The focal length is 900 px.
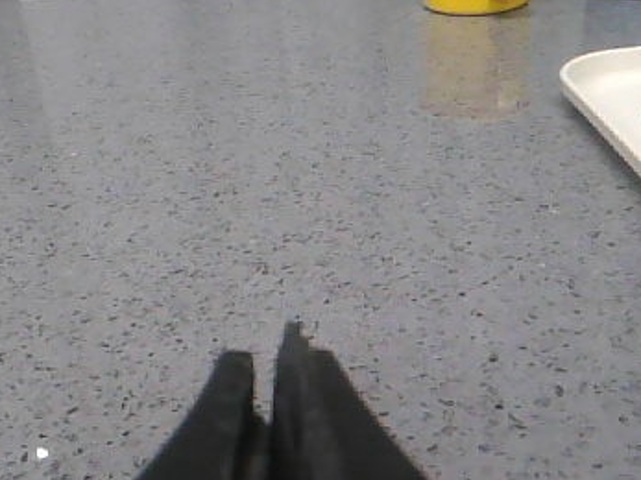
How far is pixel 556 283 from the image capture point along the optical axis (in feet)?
0.93

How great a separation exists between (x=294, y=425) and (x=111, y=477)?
127mm

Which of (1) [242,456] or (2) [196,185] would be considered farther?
(2) [196,185]

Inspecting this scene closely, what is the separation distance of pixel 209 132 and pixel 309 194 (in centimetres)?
9.0

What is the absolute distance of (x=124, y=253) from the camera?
318 millimetres

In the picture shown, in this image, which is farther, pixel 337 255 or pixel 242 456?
pixel 337 255

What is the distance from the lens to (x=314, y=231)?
1.056 feet

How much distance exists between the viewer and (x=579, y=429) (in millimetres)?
224

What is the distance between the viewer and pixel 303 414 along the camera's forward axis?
3.95 inches

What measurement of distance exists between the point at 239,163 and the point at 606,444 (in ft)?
0.69

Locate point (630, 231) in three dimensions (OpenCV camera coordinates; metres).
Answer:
(0.103, -0.003, 0.309)

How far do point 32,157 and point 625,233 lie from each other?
255 mm

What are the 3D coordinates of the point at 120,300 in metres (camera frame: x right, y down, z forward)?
(-0.064, 0.019, 0.290)

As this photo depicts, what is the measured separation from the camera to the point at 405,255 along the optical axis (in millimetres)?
303

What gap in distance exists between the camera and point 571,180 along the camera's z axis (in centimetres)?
34.7

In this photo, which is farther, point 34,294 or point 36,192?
point 36,192

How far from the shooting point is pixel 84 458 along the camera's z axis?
0.22 metres

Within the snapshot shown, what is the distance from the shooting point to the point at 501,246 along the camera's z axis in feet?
1.00

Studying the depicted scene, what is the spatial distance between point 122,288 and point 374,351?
0.297 ft

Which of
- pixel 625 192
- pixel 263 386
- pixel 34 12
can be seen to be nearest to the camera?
pixel 263 386

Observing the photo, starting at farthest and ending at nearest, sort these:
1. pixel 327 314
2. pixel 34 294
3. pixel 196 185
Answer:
1. pixel 196 185
2. pixel 34 294
3. pixel 327 314

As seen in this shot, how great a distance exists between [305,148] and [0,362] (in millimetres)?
174

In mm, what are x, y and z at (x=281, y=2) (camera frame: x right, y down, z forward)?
(-28, -169, 640)
